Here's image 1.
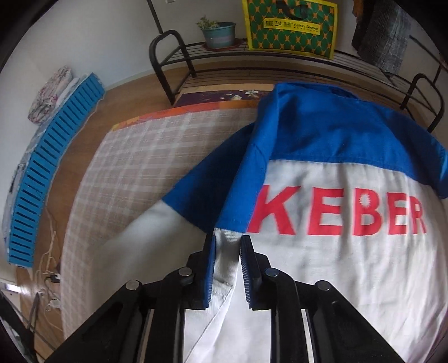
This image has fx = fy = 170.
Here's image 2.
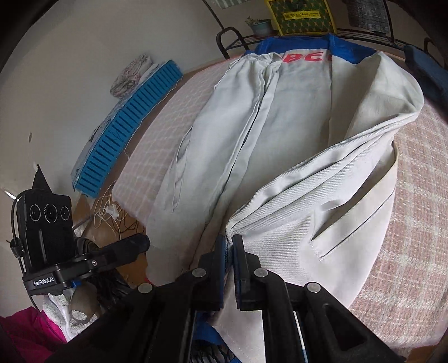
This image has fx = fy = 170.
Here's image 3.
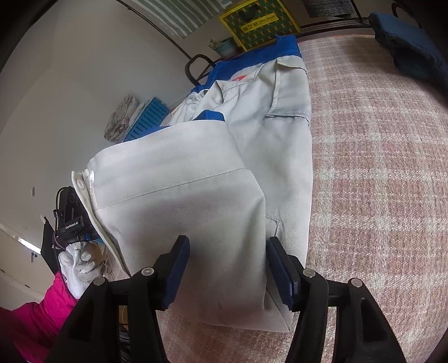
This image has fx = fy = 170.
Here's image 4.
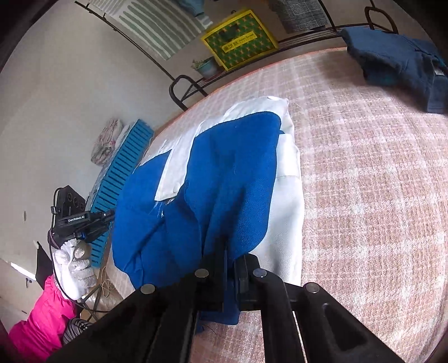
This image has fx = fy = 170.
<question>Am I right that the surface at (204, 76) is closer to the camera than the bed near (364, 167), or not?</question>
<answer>no</answer>
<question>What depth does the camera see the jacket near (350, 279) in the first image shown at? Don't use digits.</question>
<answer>five inches</answer>
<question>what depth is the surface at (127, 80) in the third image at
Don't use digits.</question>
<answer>sixty-one inches</answer>
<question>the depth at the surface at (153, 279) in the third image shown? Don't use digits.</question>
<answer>three inches</answer>
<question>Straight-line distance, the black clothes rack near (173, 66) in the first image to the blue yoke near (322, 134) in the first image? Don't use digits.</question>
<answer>fifty-three inches</answer>
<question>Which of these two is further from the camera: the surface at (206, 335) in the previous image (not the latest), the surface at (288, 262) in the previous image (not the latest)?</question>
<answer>the surface at (206, 335) in the previous image (not the latest)</answer>
